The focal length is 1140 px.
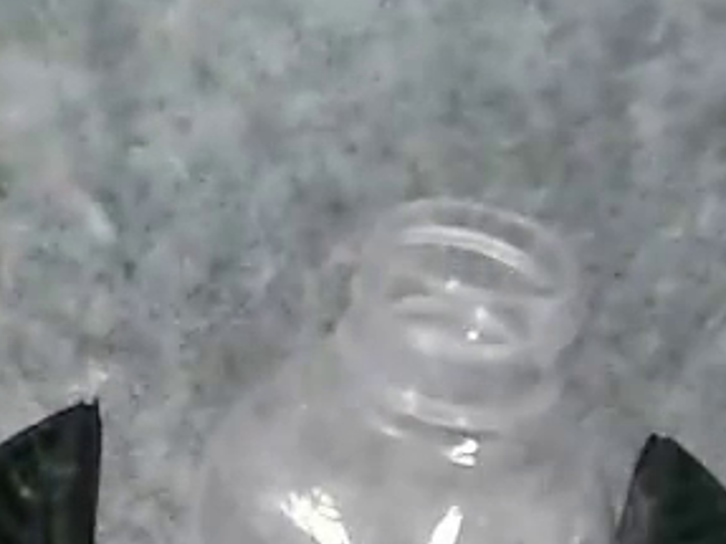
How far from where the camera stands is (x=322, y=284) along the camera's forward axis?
131mm

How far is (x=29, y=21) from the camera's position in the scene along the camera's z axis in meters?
0.116

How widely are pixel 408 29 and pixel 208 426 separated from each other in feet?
0.177

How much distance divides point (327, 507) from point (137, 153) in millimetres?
45

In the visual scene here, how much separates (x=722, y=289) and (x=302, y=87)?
52 mm

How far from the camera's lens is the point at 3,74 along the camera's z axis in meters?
0.118

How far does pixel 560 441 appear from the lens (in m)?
0.133

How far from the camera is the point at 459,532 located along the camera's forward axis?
0.130m

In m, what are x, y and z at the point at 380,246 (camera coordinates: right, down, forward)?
(0.002, -0.003, 0.128)

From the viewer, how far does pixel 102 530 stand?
0.484ft

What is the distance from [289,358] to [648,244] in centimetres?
4.2

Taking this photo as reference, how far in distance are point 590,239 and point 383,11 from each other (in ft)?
0.113

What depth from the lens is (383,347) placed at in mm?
127

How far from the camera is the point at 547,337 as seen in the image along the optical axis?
0.132 metres

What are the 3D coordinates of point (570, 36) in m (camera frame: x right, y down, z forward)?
(0.021, -0.024, 0.118)

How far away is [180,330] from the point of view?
134 millimetres

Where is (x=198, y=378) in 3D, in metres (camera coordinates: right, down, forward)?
(-0.020, 0.013, 0.137)

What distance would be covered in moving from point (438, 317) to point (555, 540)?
0.028 meters
